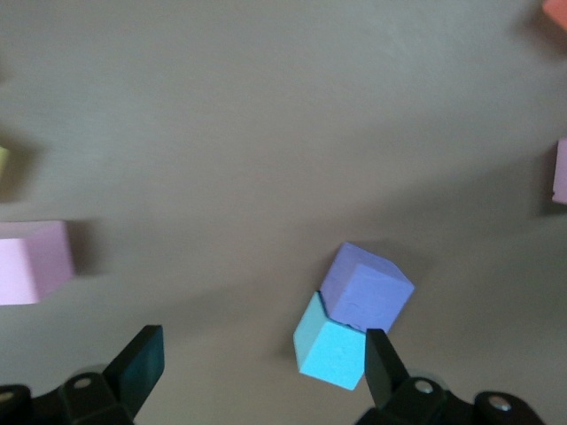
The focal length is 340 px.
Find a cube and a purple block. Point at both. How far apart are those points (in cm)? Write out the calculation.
Cube: at (36, 263), depth ≈ 29.1 cm
Purple block: at (365, 291), depth ≈ 30.8 cm
Offset across the image ≈ 28.6 cm
Depth offset = 30.8 - 29.1 = 1.7 cm
Total distance = sqrt(offset across the image^2 + depth offset^2) = sqrt(28.6^2 + 1.7^2) = 28.7 cm
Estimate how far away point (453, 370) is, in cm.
40.5
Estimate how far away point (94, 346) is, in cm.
37.2
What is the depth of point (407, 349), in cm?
39.4
